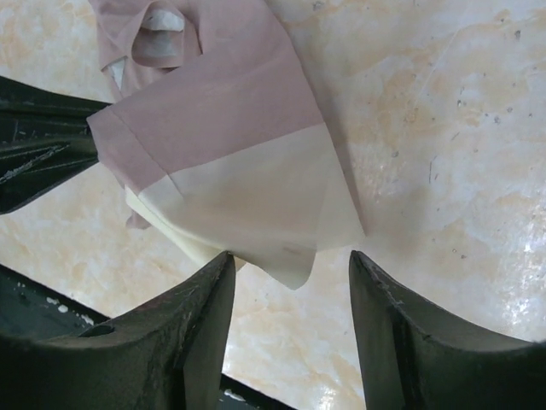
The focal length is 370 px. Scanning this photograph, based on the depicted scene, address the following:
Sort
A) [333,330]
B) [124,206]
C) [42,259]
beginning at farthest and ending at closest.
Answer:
[42,259] > [124,206] > [333,330]

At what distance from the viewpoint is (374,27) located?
208 millimetres

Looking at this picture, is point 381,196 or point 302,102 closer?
point 302,102

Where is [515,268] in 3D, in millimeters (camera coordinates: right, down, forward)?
(131, 34, 188)

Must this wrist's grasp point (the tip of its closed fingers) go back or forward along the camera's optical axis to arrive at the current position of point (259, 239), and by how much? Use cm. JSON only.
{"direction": "forward", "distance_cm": 2.5}

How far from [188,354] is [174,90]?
0.12 metres

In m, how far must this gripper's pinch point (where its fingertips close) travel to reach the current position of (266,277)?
0.11

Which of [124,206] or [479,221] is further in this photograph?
[124,206]

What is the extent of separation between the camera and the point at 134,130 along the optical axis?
15.5 cm

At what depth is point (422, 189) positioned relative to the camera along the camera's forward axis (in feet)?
0.67

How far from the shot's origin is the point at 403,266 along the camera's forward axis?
0.21m

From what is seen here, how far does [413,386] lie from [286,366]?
21.1cm

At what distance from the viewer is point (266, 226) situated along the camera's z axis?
176 mm

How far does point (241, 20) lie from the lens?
0.692 ft

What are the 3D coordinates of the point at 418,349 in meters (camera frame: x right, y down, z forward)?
(0.025, 0.025, 0.062)

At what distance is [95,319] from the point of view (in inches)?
13.41

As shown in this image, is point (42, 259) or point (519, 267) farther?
point (42, 259)

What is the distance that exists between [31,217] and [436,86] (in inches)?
14.47

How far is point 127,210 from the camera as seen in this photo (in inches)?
12.14

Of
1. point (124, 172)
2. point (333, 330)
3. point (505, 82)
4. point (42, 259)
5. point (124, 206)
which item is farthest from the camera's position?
point (42, 259)

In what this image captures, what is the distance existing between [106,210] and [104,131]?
0.609 ft

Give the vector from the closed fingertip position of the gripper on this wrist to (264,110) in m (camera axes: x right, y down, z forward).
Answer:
(-0.012, -0.067, 0.030)

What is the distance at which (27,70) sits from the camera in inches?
13.53

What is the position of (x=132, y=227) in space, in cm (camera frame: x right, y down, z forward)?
(-11.1, 1.8, 30.4)

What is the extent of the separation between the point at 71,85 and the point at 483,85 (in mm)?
313

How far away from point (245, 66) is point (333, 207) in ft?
0.30

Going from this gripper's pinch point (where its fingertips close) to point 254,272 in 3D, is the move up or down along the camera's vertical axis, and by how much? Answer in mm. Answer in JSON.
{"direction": "down", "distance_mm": 26}
